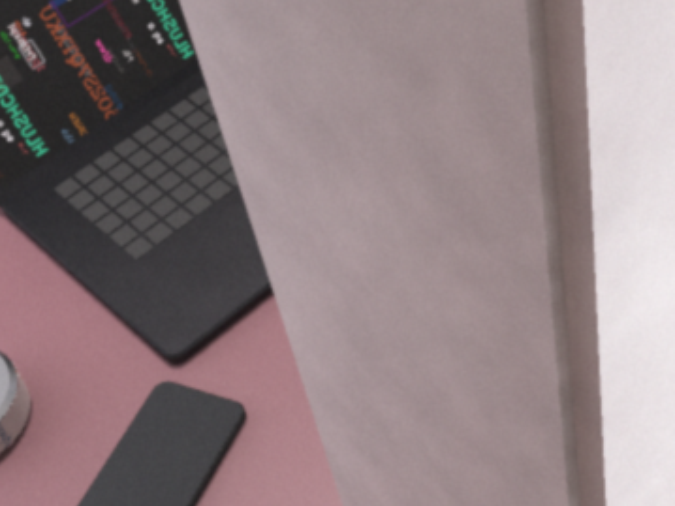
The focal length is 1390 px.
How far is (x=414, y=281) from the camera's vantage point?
52.8cm

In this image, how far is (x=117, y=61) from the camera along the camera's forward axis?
3.790ft

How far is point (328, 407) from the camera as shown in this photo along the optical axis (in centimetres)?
72.3

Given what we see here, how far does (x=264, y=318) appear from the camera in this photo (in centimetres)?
102.2

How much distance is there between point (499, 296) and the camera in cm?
47.7

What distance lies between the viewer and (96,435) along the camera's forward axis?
0.981 metres

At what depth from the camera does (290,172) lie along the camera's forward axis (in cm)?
55.9
